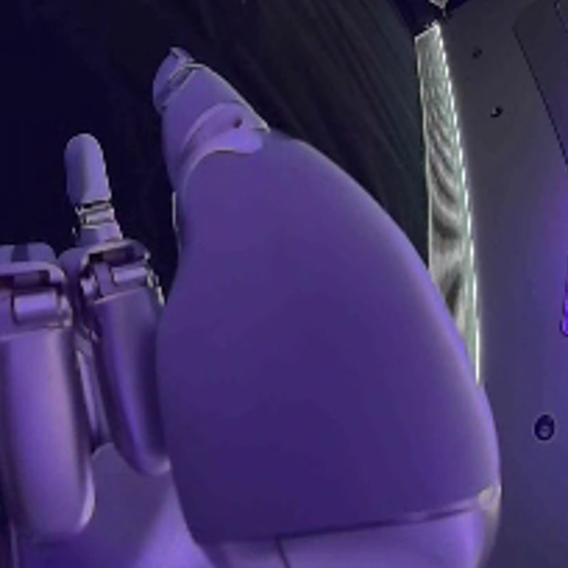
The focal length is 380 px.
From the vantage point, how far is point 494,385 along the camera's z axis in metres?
1.403

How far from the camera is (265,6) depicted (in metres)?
1.016

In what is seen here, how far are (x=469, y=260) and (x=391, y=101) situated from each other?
733mm

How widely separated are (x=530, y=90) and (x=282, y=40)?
1668mm

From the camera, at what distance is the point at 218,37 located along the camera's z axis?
798mm

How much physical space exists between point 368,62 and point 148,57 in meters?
1.366

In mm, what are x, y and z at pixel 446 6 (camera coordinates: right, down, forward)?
(1444, -1745, 2681)

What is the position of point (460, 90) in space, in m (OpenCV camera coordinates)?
(1.209, -0.960, 2.255)

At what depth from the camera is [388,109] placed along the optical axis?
68.51 inches

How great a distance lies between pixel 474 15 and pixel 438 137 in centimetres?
109.5

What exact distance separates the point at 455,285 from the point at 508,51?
140.2cm

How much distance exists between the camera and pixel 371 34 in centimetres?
185.9

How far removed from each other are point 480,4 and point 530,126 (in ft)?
4.213

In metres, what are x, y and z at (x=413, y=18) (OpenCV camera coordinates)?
(1.179, -1.730, 2.816)

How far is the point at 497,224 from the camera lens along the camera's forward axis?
5.566 ft

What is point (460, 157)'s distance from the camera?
2.032 metres

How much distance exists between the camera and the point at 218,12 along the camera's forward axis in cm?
81.4

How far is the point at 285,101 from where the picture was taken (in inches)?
38.99
